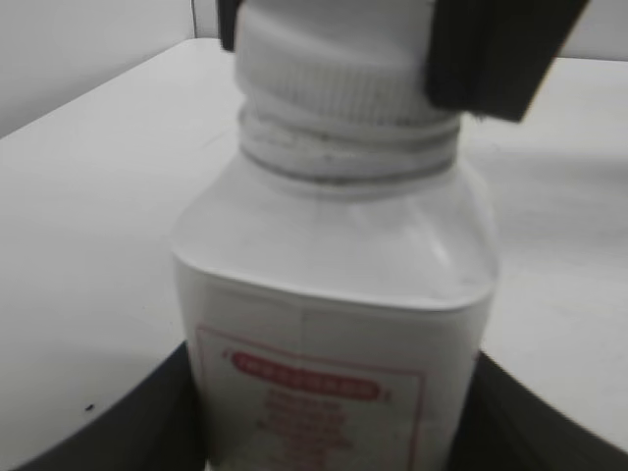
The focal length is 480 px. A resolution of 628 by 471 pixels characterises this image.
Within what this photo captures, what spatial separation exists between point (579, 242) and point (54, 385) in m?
0.266

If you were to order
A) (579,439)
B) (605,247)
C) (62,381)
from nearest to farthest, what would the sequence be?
(579,439) < (62,381) < (605,247)

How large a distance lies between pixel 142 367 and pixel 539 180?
0.908ft

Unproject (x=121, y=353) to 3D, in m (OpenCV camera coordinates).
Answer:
(-0.081, 0.055, 0.201)

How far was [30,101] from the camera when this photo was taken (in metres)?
0.420

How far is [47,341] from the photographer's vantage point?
20.3 cm

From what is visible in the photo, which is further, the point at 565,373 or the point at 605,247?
the point at 605,247

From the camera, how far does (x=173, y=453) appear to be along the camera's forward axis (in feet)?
0.239

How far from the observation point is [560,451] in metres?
0.069

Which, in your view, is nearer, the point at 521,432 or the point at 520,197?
the point at 521,432

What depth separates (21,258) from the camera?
0.800ft

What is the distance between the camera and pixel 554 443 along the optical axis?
0.233 ft

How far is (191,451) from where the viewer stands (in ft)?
0.264

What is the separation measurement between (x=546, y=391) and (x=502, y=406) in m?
0.124

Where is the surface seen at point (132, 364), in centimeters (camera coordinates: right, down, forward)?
(-7.4, 5.8, 19.6)

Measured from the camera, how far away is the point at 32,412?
17.6cm

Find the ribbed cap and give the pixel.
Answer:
[334,74]
